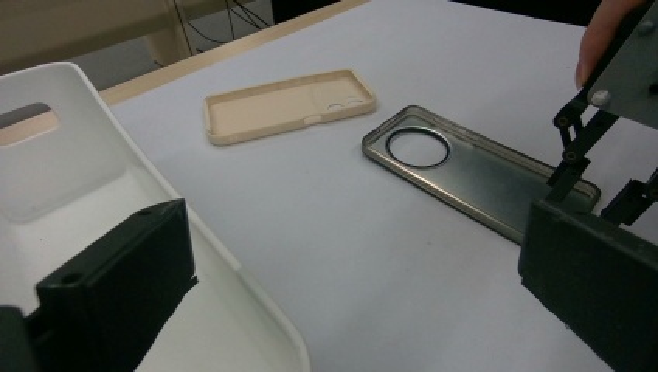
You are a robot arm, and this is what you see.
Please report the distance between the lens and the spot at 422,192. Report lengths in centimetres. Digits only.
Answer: 25.7
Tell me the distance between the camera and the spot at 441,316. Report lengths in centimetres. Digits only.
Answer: 18.7
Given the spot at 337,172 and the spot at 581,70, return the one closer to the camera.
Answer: spot at 581,70
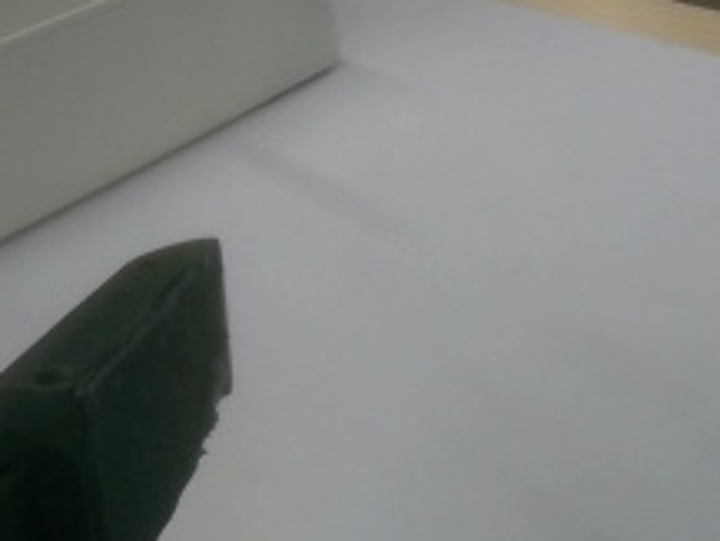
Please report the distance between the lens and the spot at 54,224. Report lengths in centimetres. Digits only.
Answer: 39.0
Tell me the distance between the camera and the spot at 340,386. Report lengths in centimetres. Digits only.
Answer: 27.9
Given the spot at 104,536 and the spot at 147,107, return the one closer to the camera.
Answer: spot at 104,536
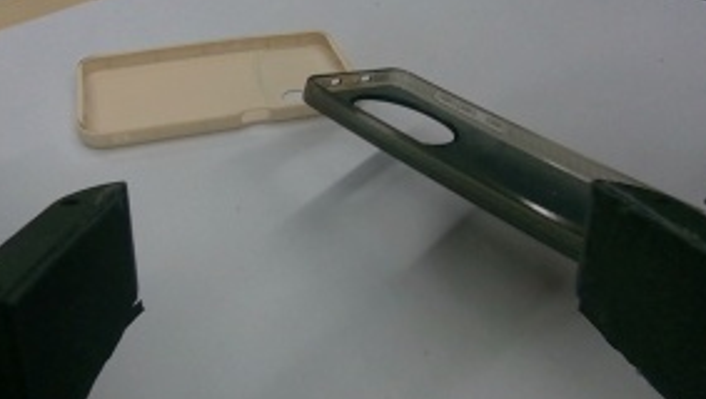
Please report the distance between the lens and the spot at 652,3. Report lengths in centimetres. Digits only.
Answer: 47.4
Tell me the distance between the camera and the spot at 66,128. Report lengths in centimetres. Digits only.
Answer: 29.5
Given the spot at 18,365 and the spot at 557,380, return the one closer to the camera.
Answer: spot at 18,365
